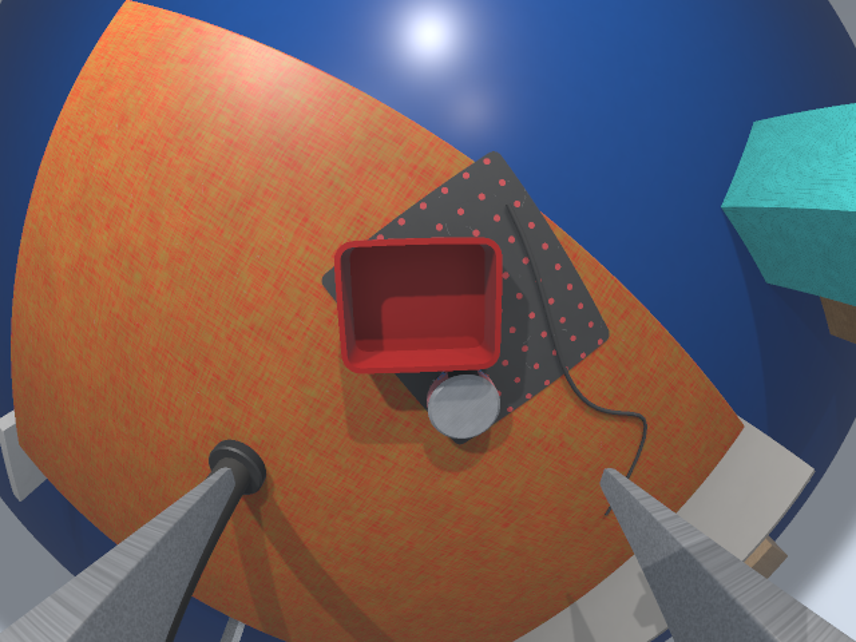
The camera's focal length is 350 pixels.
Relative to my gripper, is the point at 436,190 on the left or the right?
right

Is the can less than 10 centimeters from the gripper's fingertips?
No.

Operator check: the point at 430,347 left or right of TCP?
right

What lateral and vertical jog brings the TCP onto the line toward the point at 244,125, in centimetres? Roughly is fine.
21 left, 21 up

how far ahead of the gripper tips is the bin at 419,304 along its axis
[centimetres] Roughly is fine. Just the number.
31

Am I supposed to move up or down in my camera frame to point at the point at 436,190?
up

